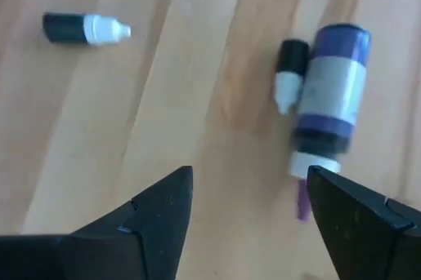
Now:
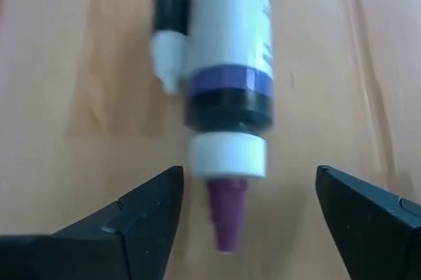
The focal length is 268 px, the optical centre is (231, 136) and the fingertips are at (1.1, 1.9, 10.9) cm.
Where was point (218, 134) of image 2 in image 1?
[313, 156]
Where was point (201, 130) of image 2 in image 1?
[301, 149]
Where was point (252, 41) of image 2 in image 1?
[348, 103]
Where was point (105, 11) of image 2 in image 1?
[241, 27]
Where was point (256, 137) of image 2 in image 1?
[334, 162]
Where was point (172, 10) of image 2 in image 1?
[296, 58]
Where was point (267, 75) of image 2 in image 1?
[350, 126]
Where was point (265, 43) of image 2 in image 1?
[355, 104]
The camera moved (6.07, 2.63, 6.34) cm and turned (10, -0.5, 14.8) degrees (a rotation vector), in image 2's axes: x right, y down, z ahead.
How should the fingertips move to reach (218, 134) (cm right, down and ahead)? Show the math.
In image 1: (313, 156)
Lens distortion: small
With the camera's turn undone = (313, 156) rotated by (-10, 0.5, -14.8) degrees = (326, 181)
Shift in x = 326 - 218 = 108 px
Pixels from centre = 326 - 231 = 95 px
Depth = (focal length · move right - pixels from centre · move ahead) / shift = (268 · 6.07 - 95 · 6.34) / 108 = (1626.76 - 602.3) / 108 = 1024.46 / 108 = 9.5 cm
Right of the camera = (x - centre x) · depth / focal length = (218 - 231) · 9.5 / 268 = -0.5 cm
Down from the camera = (y - centre y) · depth / focal length = (134 - 136) · 9.5 / 268 = -0.1 cm
Offset = (right, down, depth) - fingertips = (-0.5, -0.1, 9.5) - (1.1, 1.9, 10.9) = (-1.6, -2.0, -1.4) cm
If I closed now, would that point be between the fingertips? no
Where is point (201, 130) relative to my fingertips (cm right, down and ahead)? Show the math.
In image 1: (301, 149)
Lens distortion: small
With the camera's turn undone = (301, 149) rotated by (-10, 0.5, -14.8) degrees = (312, 177)
Shift in x = 312 - 201 = 111 px
Pixels from centre = 312 - 231 = 81 px
Depth = (focal length · move right - pixels from centre · move ahead) / shift = (268 · 6.07 - 81 · 6.34) / 111 = (1626.76 - 513.54) / 111 = 1113.22 / 111 = 10.0 cm
Right of the camera = (x - centre x) · depth / focal length = (201 - 231) · 10.0 / 268 = -1.1 cm
Down from the camera = (y - centre y) · depth / focal length = (130 - 136) · 10.0 / 268 = -0.2 cm
Offset = (right, down, depth) - fingertips = (-1.1, -0.2, 10.0) - (1.1, 1.9, 10.9) = (-2.2, -2.1, -0.9) cm
If I closed now, would that point be between the fingertips? no
